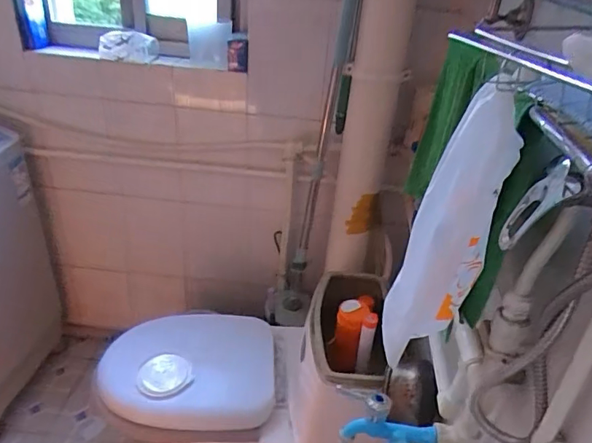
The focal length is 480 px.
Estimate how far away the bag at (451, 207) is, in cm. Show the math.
Edges: (496, 84), (393, 368)
Real size ≈ 28.4 cm
Size in the image = √((496 - 393)² + (368 - 84)²) = 302 px
Depth = focal length · real size / size in the image = 480 · 28.4 / 302 = 45.1 cm
